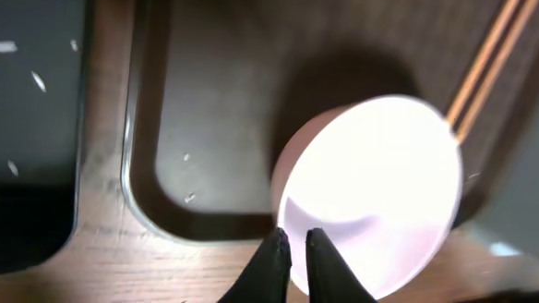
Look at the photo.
Operator: how far r the fingers from the white bowl @ (375,192)
I need it in metres. Just the number.
Robot: 0.141
